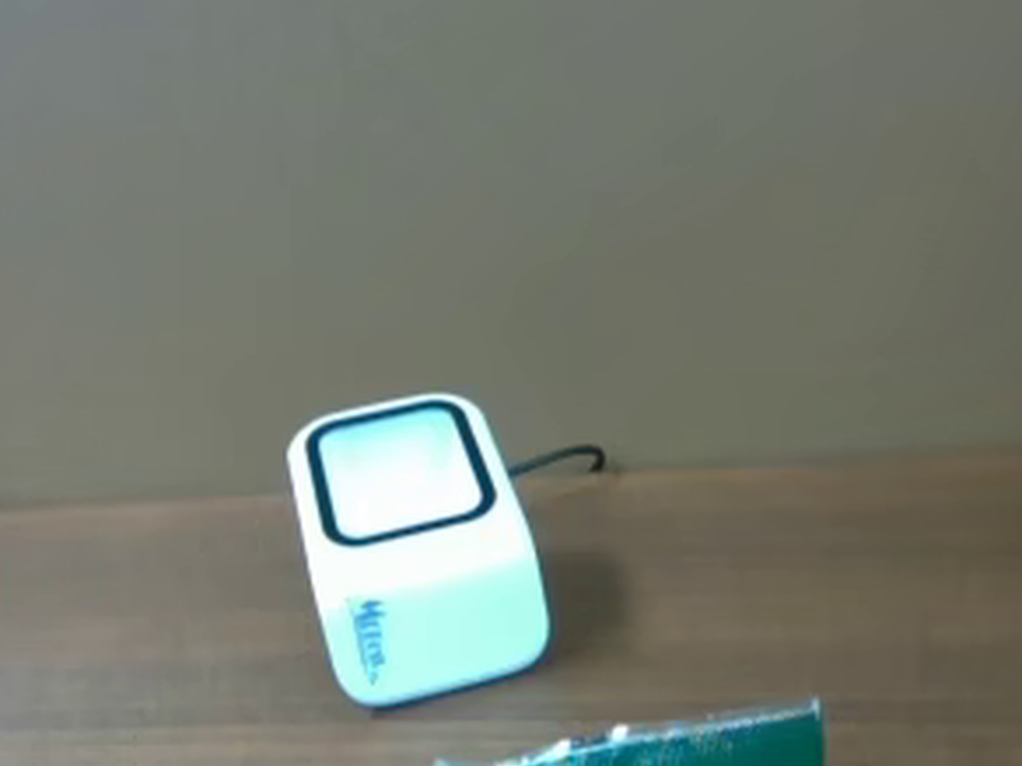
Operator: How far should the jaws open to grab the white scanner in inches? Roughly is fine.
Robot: 3
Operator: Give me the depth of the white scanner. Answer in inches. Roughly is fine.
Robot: 18
